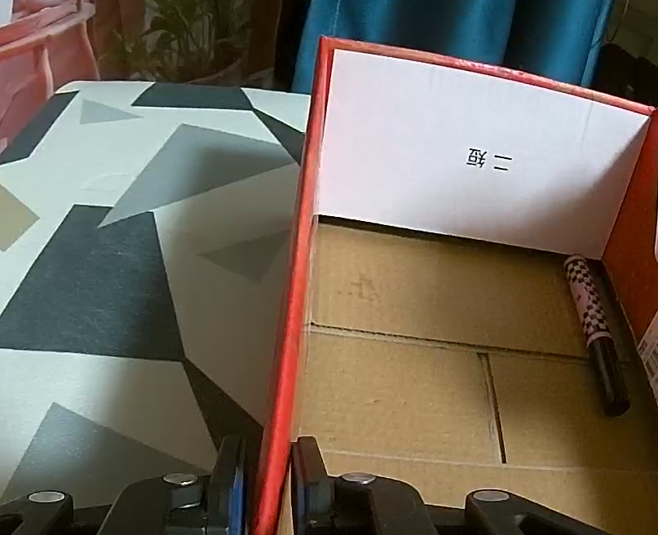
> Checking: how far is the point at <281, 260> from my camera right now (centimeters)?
It's about 36.3 centimeters away.
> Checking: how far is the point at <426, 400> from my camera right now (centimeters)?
It's about 27.3 centimeters away.
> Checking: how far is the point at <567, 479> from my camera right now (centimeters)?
It's about 24.5 centimeters away.
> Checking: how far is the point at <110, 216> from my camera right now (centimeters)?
It's about 37.1 centimeters away.
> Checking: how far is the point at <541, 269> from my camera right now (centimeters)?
It's about 36.9 centimeters away.
